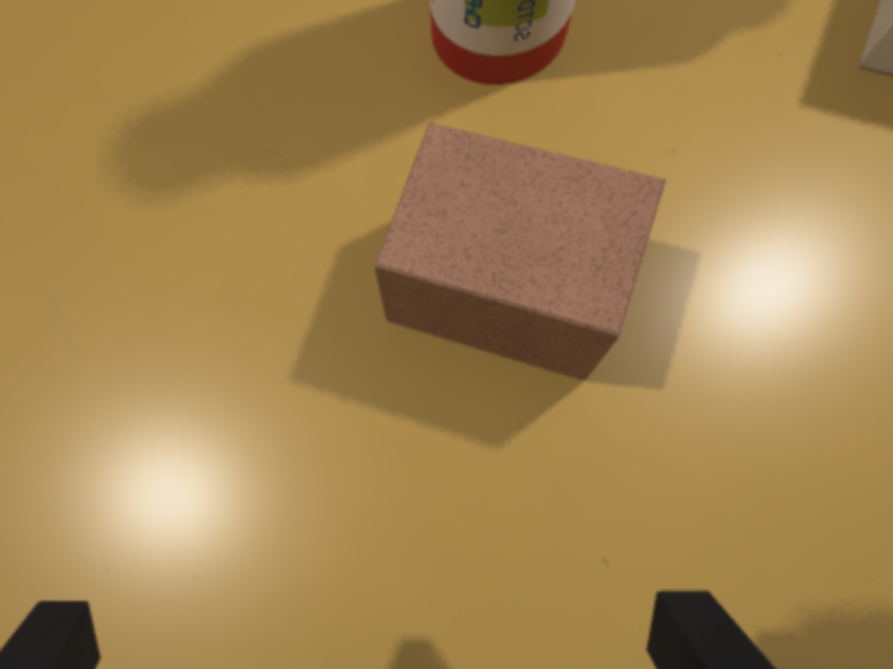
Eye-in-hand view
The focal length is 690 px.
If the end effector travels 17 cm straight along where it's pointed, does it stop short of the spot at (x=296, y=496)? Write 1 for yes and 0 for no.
0
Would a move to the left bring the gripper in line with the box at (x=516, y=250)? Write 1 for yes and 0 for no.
0
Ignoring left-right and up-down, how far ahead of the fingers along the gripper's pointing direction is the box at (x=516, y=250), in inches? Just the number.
4
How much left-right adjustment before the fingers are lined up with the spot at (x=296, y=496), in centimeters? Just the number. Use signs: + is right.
-2
